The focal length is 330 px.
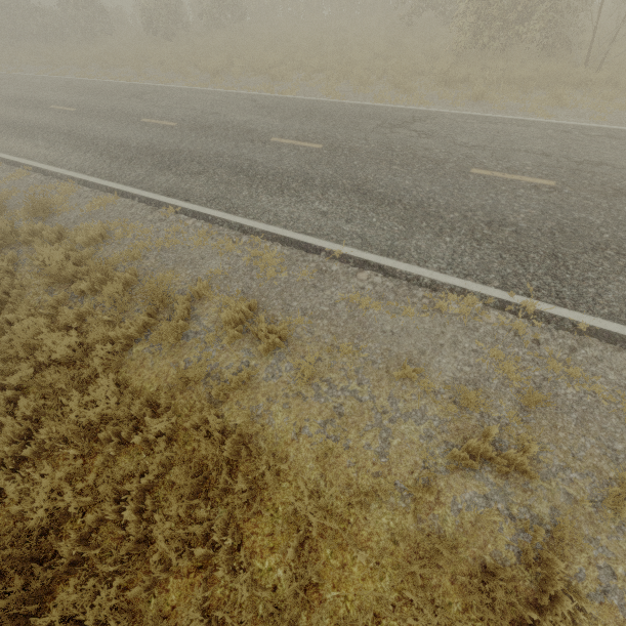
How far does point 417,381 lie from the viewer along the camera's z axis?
4898mm

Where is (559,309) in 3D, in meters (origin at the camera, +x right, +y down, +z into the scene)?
(3.97, -0.05, 5.25)

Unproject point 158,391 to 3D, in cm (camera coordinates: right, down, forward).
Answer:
(-256, 131, 542)

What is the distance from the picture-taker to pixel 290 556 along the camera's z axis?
3650 mm

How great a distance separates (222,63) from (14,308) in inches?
592

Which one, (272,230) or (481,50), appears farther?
(481,50)

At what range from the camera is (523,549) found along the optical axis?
3.49m

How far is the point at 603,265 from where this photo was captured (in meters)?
5.64

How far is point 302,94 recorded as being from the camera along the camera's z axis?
42.8ft

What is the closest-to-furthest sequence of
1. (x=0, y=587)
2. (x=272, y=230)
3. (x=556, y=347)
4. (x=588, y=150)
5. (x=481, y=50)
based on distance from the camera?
(x=0, y=587), (x=556, y=347), (x=272, y=230), (x=588, y=150), (x=481, y=50)

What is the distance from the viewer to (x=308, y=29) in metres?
19.7

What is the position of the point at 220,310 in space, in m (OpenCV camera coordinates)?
(-1.73, -0.03, 6.17)

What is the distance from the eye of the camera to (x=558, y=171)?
747 cm

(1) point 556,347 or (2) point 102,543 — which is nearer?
(2) point 102,543

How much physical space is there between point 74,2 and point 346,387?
32.4 m

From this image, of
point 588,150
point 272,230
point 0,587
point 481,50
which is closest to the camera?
point 0,587

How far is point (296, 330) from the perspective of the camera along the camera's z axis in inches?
226

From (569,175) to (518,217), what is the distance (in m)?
2.06

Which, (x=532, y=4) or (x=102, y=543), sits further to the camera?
(x=532, y=4)

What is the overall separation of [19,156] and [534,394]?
16402 millimetres

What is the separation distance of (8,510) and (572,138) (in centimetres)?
1360

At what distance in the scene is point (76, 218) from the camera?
885 cm

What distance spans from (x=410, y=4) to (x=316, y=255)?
21251 mm
